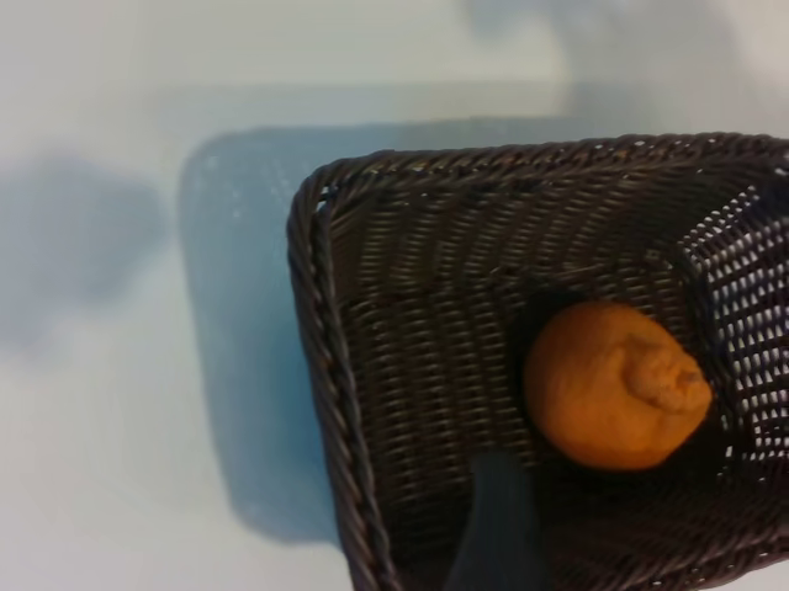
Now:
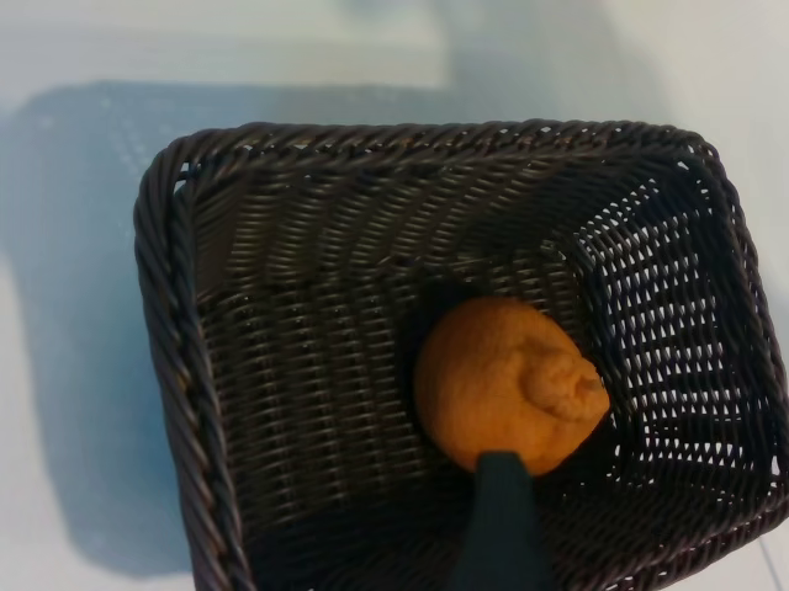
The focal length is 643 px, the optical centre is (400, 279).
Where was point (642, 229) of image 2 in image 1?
[746, 235]
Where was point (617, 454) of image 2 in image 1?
[728, 455]
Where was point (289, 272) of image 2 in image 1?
[409, 282]
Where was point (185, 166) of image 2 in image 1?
[325, 189]
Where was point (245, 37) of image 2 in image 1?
[368, 84]
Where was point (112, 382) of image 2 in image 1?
[266, 373]
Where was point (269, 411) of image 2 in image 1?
[394, 403]
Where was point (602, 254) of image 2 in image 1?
[707, 261]
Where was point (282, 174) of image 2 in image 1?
[402, 193]
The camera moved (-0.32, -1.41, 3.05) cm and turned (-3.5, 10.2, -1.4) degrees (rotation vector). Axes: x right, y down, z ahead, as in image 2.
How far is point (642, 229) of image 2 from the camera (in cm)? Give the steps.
Match in image 1: (746, 235)
Lens distortion: small
Without the rotation = (746, 235) rotated by (3.5, -10.2, 1.4) degrees = (613, 207)
Disparity in x = 613 − 642 = -29 px
Pixels from centre = 613 − 400 = 213 px
Depth = (focal length × move right − pixels from centre × move ahead) / disparity = (643 × (-0.32) − 213 × 3.05) / (-29) = (-205.76 − 649.65) / (-29) = -855.41 / (-29) = 29.5 cm
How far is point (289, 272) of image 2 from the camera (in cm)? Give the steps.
Match in image 1: (409, 282)
Lens distortion: small
Without the rotation = (409, 282) rotated by (3.5, -10.2, 1.4) degrees = (294, 241)
Disparity in y = 241 − 272 = -31 px
Pixels from centre = 241 − 279 = -38 px
Depth = (focal length × move down − pixels from centre × move ahead) / disparity = (643 × (-1.41) − (-38) × 3.05) / (-31) = (-906.63 − (-115.9)) / (-31) = -790.73 / (-31) = 25.5 cm
